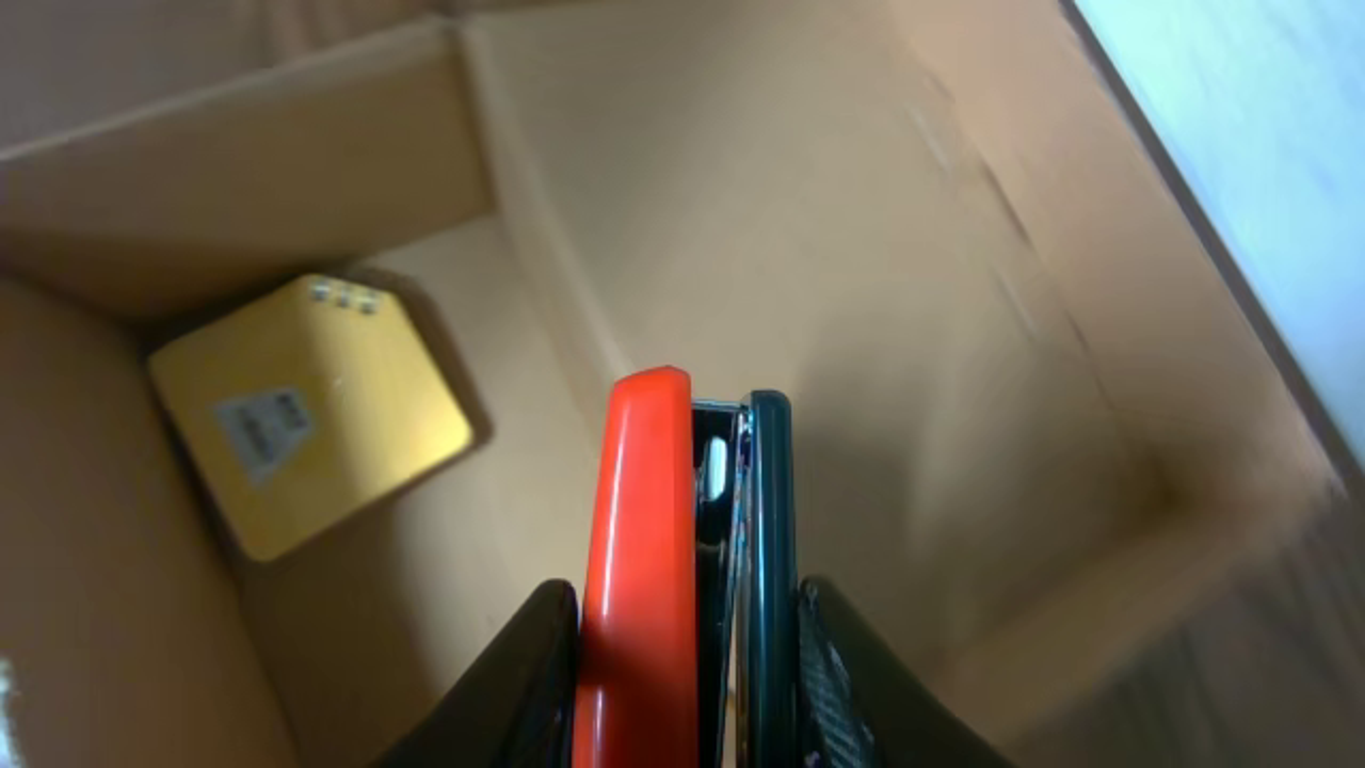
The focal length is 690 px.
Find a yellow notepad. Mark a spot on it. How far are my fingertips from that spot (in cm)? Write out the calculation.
Where the fingertips would meet: pixel (674, 635), depth ≈ 9.5 cm
Yellow notepad: pixel (301, 385), depth ≈ 23.1 cm
Ahead = object depth - fingertip depth = 23.1 - 9.5 = 13.6 cm
Right of the fingertips ≈ -12.6 cm
Down from the fingertips ≈ -3.3 cm
Total distance = √(ahead² + right² + down²) = √(13.6² + (-12.6)² + (-3.3)²) = 18.8 cm
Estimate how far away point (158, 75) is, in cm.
26.3
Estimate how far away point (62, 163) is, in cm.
15.8
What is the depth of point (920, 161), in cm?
20.2
